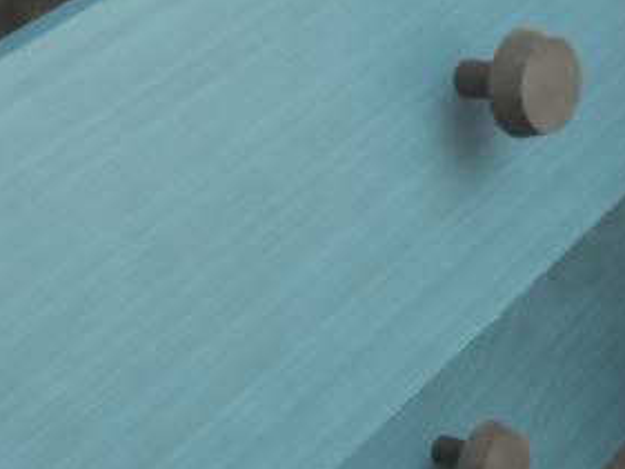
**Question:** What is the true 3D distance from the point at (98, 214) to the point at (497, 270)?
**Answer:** 13.1 centimetres

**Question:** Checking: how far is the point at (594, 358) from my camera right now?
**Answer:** 54.6 centimetres

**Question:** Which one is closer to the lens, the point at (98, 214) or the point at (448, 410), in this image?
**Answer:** The point at (98, 214)

